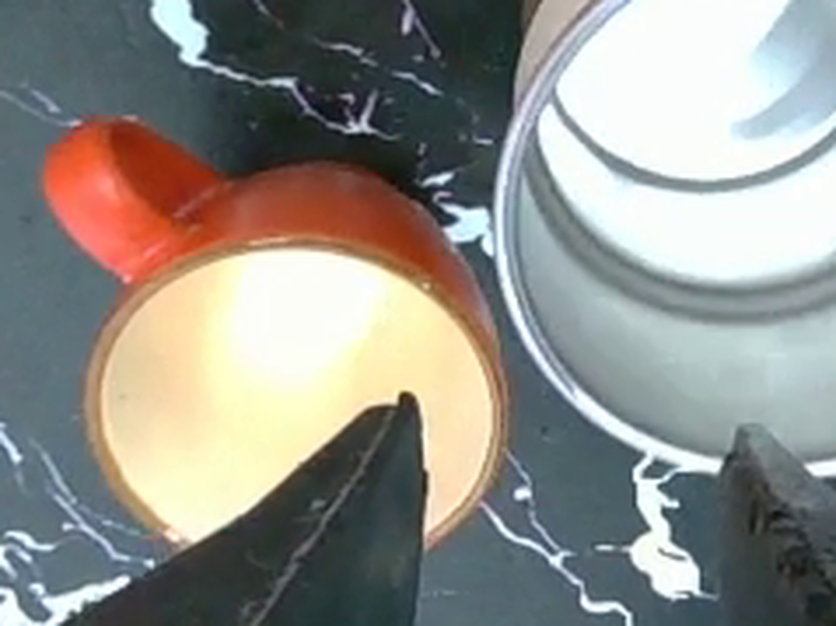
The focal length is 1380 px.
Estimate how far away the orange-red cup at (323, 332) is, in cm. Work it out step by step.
Actual size: about 5.8 cm
Endpoints: (103, 332), (494, 332)
Size in the image = 494 - 103 = 391 px
Depth = focal length * actual size / size in the image = 1380 * 5.8 / 391 = 20.5 cm
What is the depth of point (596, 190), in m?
0.239
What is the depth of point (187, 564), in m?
0.098
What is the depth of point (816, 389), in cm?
19.8
